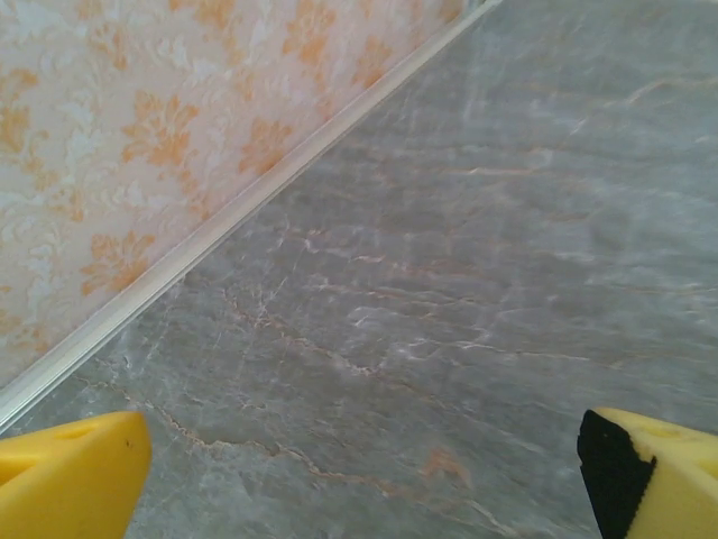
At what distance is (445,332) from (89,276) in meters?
0.232

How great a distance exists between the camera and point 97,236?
0.279 m

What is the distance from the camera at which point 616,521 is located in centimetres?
8.0

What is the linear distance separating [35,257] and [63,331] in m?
0.059

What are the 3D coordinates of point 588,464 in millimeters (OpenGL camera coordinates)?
(48, -39, -89)

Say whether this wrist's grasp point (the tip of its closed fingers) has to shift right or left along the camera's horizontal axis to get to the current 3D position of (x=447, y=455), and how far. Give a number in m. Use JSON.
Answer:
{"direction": "right", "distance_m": 0.036}

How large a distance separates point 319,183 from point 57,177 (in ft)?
0.488

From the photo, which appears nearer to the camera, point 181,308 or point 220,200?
point 181,308

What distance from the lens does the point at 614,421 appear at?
3.17 inches

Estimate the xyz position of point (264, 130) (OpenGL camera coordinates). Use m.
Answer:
(-0.070, 0.110, -0.347)

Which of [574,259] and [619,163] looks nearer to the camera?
[574,259]

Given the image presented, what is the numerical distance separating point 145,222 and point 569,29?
0.361 metres

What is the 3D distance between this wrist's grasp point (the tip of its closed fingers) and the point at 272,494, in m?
0.105

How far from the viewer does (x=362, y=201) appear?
0.878 ft

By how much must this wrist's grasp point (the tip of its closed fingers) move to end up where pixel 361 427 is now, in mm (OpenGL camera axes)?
(2, -32, -94)

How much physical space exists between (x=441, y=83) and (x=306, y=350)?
0.232m

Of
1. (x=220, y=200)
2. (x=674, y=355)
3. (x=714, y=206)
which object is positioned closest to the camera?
(x=674, y=355)

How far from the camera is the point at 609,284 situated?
0.213m

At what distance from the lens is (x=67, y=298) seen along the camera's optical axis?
0.282 metres

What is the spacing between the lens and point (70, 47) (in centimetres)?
22.2

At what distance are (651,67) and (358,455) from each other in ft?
1.080

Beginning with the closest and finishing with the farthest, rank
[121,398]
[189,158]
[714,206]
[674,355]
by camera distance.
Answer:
[674,355] → [121,398] → [714,206] → [189,158]

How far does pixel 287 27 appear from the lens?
0.320m

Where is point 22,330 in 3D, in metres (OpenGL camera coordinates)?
(-0.203, -0.037, -0.268)

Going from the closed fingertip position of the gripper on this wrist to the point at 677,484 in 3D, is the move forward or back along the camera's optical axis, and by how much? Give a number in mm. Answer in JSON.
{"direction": "back", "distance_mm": 29}

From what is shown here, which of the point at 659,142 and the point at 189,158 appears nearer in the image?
the point at 659,142

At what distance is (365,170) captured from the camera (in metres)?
0.284
